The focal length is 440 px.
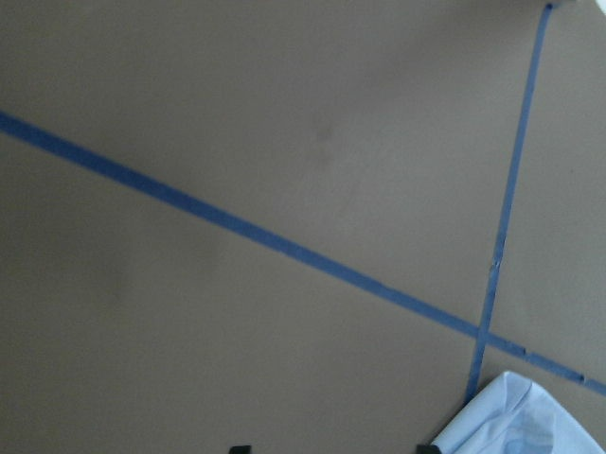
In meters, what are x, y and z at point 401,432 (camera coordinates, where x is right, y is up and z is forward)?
(0.067, -0.140, 0.303)

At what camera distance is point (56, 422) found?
0.709 feet

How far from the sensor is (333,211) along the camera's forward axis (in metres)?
0.31

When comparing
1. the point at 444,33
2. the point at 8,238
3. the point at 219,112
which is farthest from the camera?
the point at 444,33

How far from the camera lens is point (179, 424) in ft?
0.79

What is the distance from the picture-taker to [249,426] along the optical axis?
257mm

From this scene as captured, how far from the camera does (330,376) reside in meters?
0.29

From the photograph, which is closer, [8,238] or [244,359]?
[8,238]

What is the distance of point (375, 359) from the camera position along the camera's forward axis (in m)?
0.30

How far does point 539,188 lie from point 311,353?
27.4 cm

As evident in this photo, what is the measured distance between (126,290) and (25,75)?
12.8 centimetres

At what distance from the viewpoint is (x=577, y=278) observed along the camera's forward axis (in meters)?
0.41

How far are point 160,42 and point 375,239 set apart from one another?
0.19m

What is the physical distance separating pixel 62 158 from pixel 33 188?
0.02 metres

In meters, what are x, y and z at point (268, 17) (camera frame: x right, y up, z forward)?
(-0.024, 0.148, 0.307)

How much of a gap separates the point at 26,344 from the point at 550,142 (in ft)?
1.49

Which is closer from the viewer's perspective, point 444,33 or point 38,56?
point 38,56

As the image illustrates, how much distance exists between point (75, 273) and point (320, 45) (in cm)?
22.6

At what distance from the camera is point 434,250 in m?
0.34

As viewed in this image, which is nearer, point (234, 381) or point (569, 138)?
point (234, 381)

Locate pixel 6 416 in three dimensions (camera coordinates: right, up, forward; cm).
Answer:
(-14.2, -8.9, 20.8)

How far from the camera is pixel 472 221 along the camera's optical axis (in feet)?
1.19

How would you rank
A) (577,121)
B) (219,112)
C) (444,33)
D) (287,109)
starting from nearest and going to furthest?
(219,112) < (287,109) < (444,33) < (577,121)
